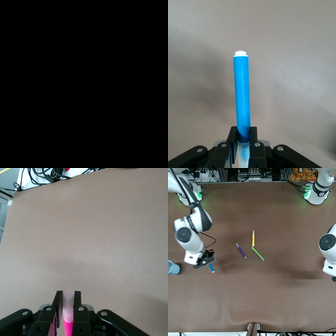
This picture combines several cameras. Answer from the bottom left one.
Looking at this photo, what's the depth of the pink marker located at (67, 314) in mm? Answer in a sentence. I'd say 156 mm.
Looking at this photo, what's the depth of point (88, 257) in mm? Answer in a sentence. I'd say 387 mm.
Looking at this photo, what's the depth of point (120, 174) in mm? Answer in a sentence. I'd say 376 mm.
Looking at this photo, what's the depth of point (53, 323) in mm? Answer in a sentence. I'd say 102 mm.
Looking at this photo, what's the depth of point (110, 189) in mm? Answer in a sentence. I'd say 385 mm.
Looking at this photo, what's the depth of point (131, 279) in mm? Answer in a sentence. I'd say 315 mm.
